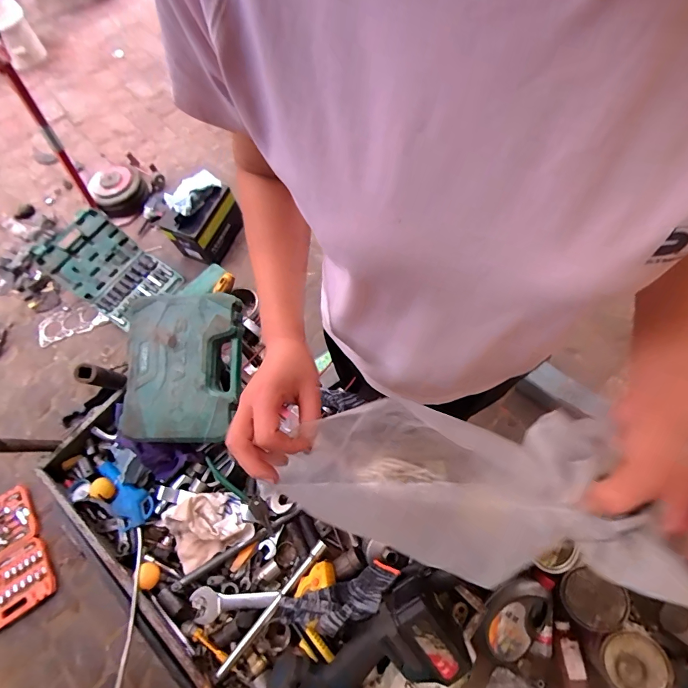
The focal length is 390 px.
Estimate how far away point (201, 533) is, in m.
0.619
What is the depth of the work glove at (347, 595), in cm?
54.4
